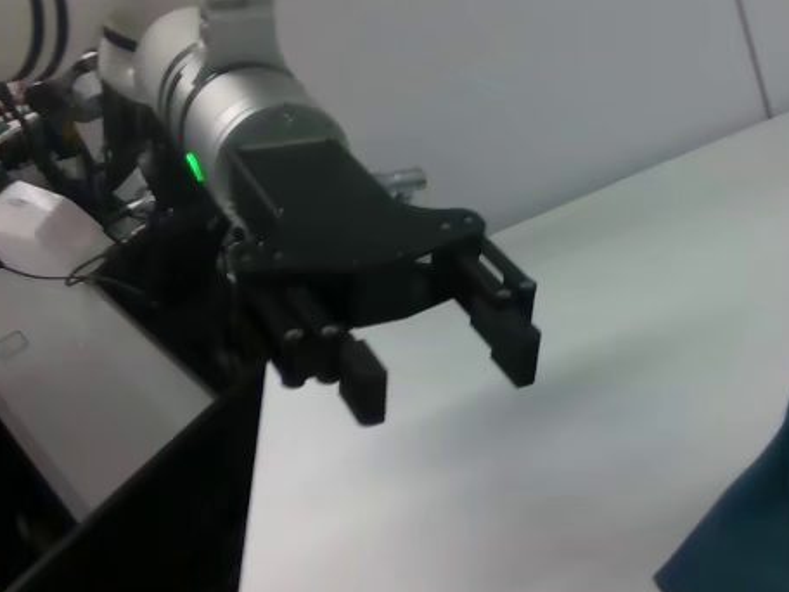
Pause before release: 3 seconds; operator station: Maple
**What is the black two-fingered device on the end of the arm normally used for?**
It is used for grasping and holding objects.

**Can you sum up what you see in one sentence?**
A robot arm with a black two-fingered gripper is held over a white surface.

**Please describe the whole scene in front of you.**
A white and silver robot arm with an open black gripper reaches over a plain white surface beside a pale wall. A dark blue-green object pokes in at the lower right. On the left there are dark areas, a white boxy object and some cables.

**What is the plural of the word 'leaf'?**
The plural of 'leaf' is 'leaves'.

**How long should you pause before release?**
3 seconds

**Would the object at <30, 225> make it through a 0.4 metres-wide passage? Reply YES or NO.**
YES.

